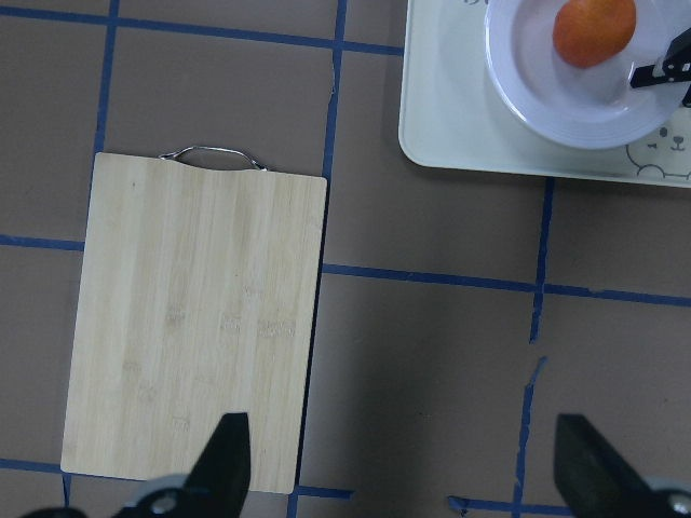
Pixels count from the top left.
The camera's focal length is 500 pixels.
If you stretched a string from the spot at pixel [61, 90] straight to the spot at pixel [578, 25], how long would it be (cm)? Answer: about 53.7 cm
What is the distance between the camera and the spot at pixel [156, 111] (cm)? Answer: about 52.8 cm
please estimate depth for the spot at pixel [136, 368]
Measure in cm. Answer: about 51.8 cm
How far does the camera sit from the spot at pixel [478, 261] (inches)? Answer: about 21.0 in
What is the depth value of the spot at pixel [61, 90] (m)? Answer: about 0.526 m
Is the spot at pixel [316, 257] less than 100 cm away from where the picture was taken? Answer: yes
